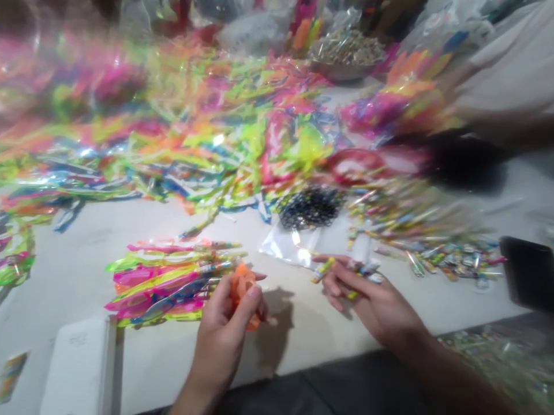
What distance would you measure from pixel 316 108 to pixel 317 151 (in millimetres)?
355

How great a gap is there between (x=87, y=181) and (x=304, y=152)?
0.532 meters

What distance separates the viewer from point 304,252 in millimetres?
367

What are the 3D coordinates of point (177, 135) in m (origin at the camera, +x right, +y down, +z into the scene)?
(-0.289, -0.276, 0.499)

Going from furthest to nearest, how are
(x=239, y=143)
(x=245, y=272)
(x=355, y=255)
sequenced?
(x=239, y=143)
(x=355, y=255)
(x=245, y=272)

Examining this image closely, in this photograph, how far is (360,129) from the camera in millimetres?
623

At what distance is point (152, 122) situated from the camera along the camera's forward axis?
1.752 feet

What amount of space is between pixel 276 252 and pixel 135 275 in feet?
0.800

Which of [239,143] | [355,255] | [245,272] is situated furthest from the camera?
[239,143]

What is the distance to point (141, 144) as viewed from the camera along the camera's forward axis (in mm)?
476

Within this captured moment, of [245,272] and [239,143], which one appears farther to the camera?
[239,143]

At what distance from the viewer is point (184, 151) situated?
0.451 metres

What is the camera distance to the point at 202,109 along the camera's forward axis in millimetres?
628

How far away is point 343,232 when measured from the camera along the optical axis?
404 millimetres

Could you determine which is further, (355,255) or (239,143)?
(239,143)

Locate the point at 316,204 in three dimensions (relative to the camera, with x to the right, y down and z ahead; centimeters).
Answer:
(8.2, -0.9, 40.8)

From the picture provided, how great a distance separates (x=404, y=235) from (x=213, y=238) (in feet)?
1.243

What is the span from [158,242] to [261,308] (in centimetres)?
25.1

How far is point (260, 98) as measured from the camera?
0.641 meters

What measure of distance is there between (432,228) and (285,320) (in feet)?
1.218

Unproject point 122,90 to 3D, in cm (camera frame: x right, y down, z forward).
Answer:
(-49.8, -50.3, 54.1)

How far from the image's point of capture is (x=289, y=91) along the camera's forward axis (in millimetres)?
656
